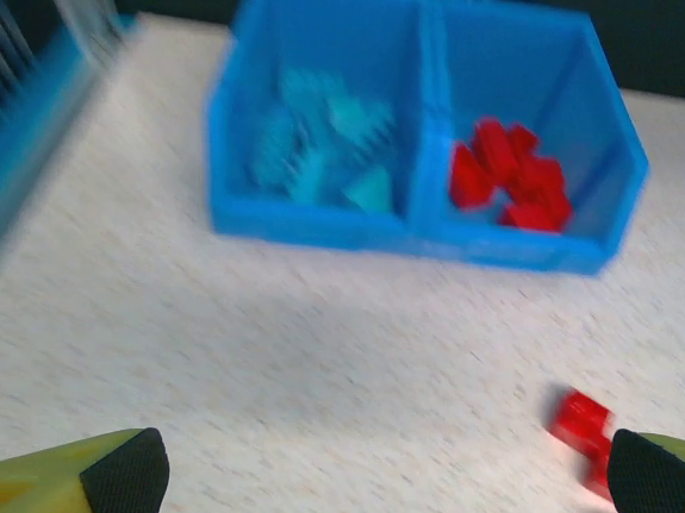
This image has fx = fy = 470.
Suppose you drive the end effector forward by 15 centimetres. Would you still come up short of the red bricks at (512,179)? yes
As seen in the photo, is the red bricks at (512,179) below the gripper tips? no
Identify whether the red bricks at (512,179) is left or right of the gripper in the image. right
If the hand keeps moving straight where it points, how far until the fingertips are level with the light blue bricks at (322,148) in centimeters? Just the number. 36
